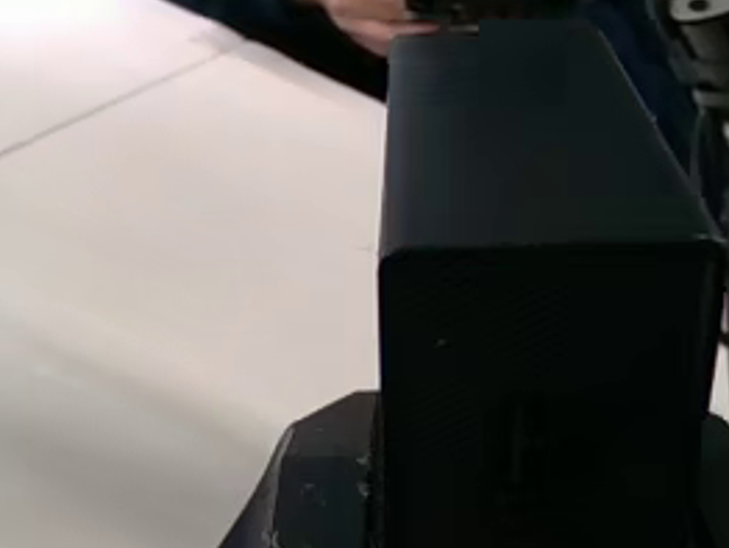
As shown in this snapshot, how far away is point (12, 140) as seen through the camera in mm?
529

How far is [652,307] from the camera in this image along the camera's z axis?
6.5 cm

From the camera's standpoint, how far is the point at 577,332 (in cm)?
6.6

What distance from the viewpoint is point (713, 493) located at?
76 mm

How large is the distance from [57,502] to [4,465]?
0.069 feet

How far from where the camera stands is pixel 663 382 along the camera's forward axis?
67 millimetres

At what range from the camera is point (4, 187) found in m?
0.486

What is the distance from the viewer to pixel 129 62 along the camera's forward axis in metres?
0.669

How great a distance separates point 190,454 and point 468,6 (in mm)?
175

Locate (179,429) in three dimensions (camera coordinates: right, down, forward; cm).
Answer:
(-6.4, 5.5, 38.1)

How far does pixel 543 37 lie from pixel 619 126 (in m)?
0.025

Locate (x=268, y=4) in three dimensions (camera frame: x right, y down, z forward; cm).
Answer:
(-6.8, -19.2, 79.4)

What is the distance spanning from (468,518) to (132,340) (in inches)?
14.19

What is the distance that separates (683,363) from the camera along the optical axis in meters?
0.066

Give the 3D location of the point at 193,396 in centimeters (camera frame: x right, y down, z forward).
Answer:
(-6.2, 4.5, 40.1)

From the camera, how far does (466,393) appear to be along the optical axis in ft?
0.222
